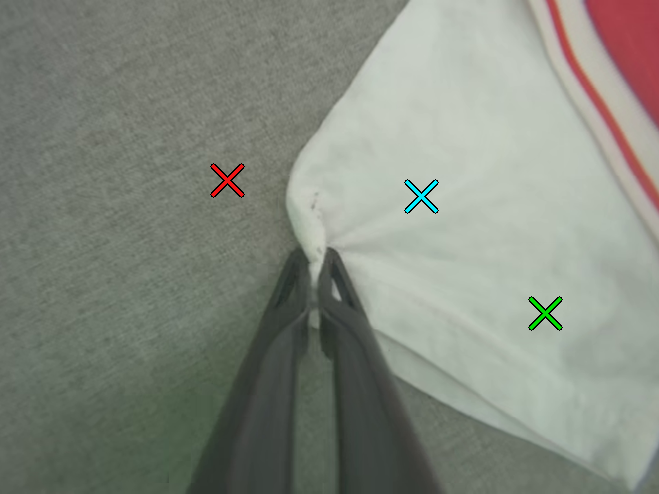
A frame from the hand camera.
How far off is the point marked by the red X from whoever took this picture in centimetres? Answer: Around 9.2 cm
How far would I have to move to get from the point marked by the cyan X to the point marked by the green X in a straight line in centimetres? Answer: Around 5.3 cm
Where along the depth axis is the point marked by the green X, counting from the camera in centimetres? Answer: Around 10.8 cm
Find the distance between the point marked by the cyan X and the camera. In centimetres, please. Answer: Around 10.1 cm
